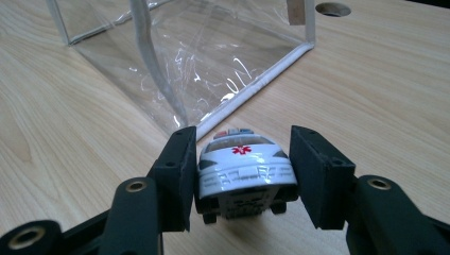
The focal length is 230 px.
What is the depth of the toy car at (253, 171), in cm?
8.8
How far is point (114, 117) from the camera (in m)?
0.21
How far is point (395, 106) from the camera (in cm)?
20.4
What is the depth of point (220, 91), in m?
0.23
